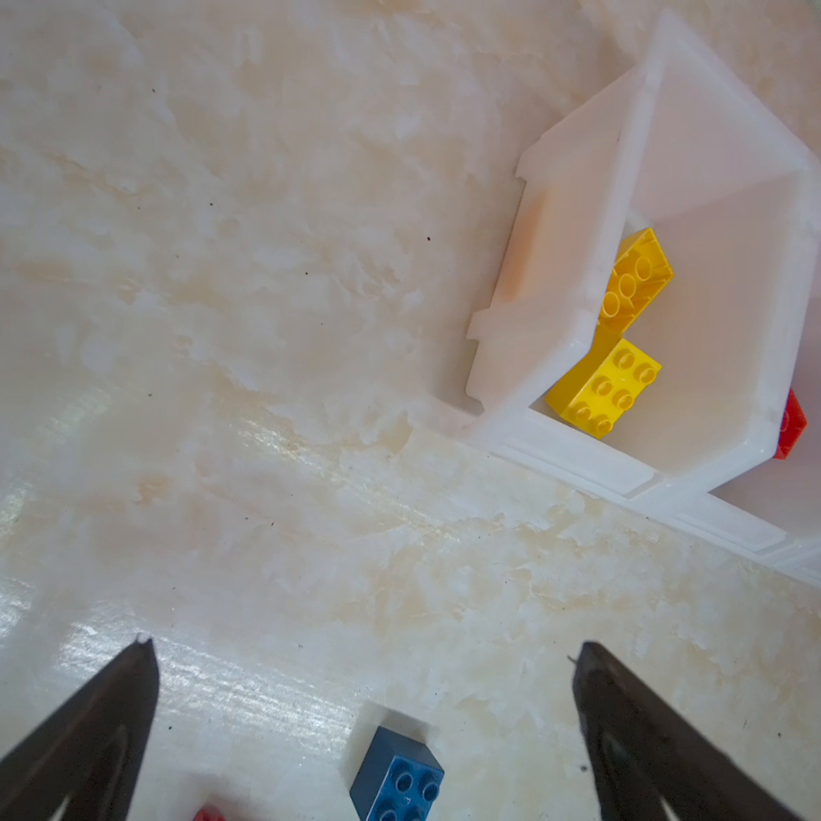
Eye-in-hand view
Where does the square blue lego near x=399, y=779 sit, left or right, with respect to the gripper?
Answer:
right
Would moving the gripper 70 mm in its pointing direction leave it still before the square blue lego near x=399, y=779?
Answer:
No.
